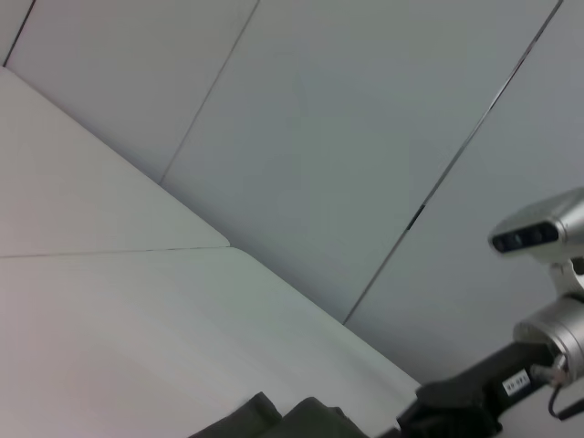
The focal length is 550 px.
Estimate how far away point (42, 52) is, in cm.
102.9
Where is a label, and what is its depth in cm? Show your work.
Position in the image: (520, 380)
Edge pixels: (504, 390), (528, 376)
Size in pixels = sqrt((528 - 504)^2 + (390 - 376)^2) = 28 px
Physical size ≈ 2.4 cm
Distance = focal length * physical size / size in pixels = 550 * 2.4 / 28 = 47.1 cm
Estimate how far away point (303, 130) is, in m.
0.870
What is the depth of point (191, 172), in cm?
94.0
